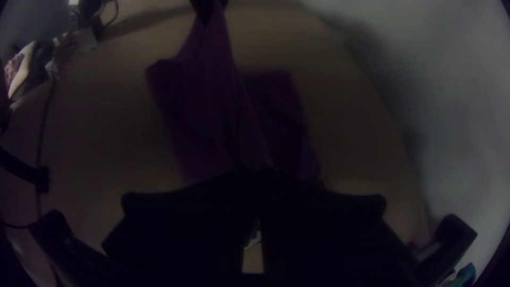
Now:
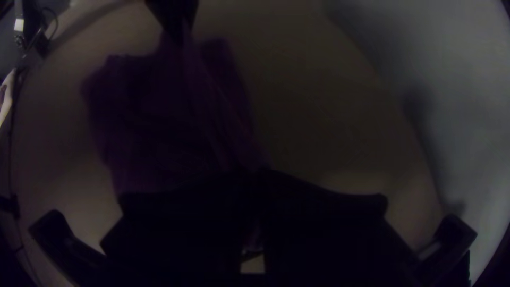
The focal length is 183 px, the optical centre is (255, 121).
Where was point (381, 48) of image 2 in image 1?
[391, 90]
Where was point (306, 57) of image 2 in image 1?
[339, 94]
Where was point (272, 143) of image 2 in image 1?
[320, 150]
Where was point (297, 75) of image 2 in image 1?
[334, 107]
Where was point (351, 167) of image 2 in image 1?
[365, 173]
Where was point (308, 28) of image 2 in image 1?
[341, 71]
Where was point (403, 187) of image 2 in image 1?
[398, 193]
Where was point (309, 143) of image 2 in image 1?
[341, 153]
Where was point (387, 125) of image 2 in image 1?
[389, 148]
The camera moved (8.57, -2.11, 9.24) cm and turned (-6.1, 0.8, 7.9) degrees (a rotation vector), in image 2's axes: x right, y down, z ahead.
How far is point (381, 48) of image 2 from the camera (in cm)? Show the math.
Same point in image 1: (391, 90)
Lens distortion: too large to triangulate
Depth ≈ 35.0 cm
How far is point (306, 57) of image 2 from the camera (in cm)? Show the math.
Same point in image 1: (339, 94)
Lens distortion: too large to triangulate
Depth ≈ 25.8 cm
